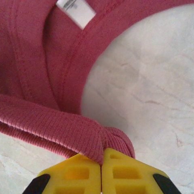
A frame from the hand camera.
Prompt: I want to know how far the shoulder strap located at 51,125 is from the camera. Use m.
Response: 0.084 m

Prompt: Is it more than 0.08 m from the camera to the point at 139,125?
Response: yes

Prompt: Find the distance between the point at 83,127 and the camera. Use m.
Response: 0.088 m

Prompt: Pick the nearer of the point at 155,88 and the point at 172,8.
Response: the point at 172,8

